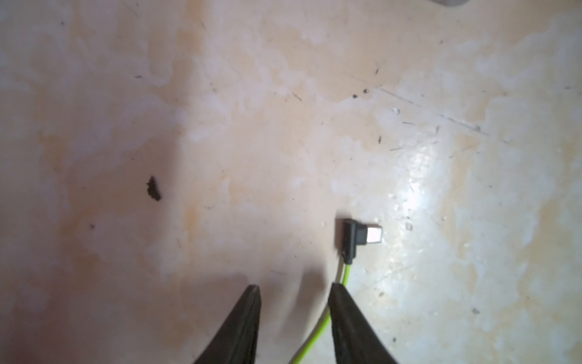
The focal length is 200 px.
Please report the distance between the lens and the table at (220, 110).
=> 9.9 centimeters, roughly.
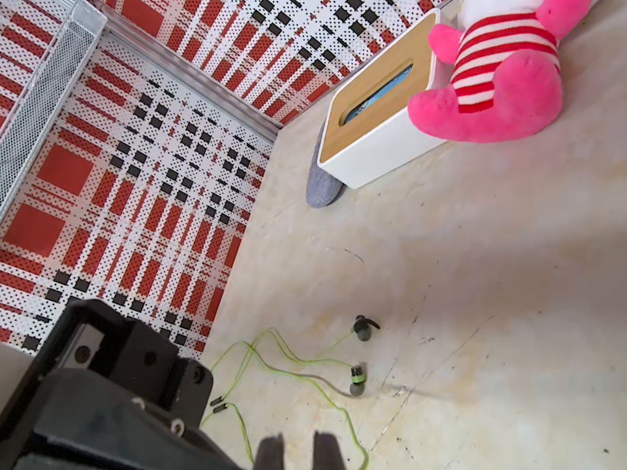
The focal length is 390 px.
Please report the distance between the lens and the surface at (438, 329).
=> 32.7 centimeters, roughly.
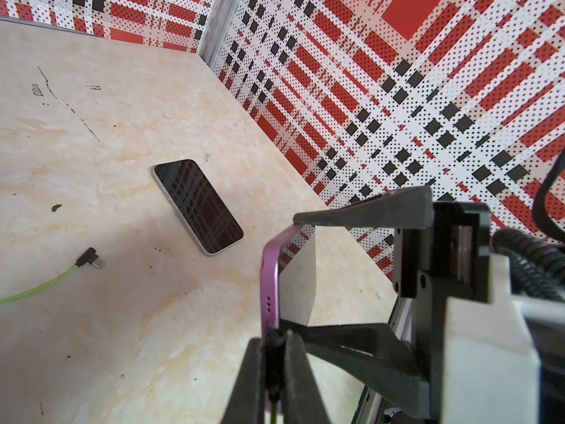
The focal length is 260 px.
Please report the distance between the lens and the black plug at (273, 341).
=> 8.8 centimeters, roughly.
